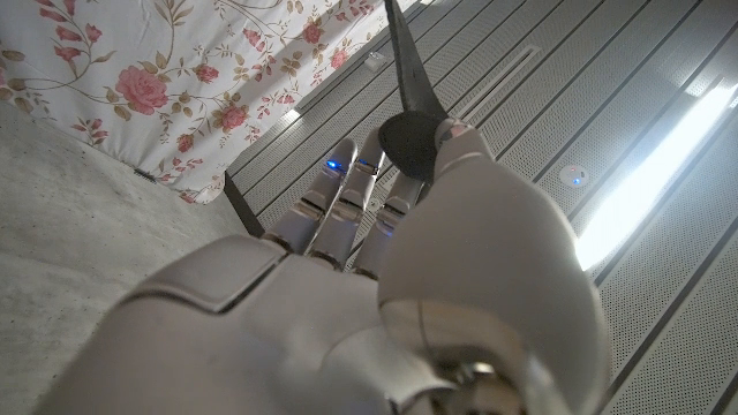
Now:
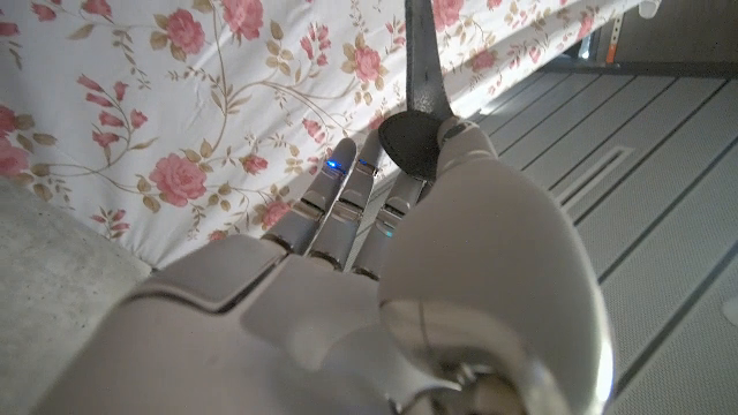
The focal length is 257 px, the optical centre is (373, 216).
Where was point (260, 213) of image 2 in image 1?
[218, 118]
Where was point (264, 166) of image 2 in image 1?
[215, 75]
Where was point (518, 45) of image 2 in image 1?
out of view
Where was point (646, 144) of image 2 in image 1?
[550, 44]
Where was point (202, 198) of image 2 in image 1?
[166, 106]
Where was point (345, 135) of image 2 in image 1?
[282, 43]
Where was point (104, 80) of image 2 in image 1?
out of view
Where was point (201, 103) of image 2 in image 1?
[147, 15]
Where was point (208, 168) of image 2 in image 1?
[166, 79]
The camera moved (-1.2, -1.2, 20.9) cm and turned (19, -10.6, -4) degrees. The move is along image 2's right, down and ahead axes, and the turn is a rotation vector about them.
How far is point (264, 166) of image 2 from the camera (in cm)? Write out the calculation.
Same point in image 1: (215, 75)
Lens distortion: small, but non-square pixels can throw off triangulation
Depth by eye: about 49.9 cm
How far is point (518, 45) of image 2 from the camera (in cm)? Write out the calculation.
Same point in image 1: out of view, so can't triangulate
Depth by eye: about 65.6 cm
